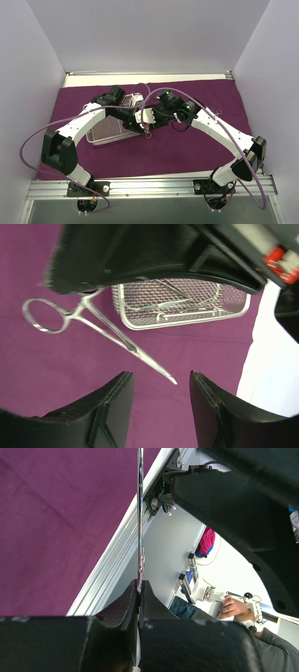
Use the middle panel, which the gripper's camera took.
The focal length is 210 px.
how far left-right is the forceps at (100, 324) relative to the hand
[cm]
9.6 centimetres left

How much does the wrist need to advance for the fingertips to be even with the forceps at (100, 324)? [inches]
6.3 inches

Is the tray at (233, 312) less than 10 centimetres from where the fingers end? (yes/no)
No

